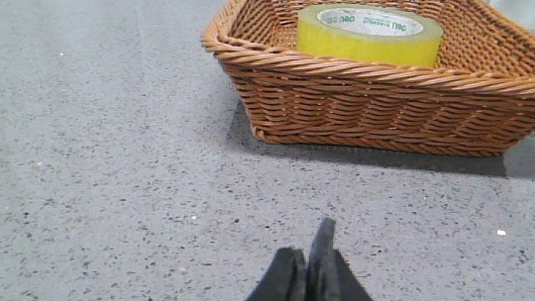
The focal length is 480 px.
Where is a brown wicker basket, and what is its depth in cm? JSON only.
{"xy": [391, 106], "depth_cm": 28.8}
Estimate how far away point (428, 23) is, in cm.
38.4
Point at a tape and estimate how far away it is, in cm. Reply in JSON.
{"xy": [369, 36], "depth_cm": 33.5}
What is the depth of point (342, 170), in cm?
29.8
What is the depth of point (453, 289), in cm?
21.5
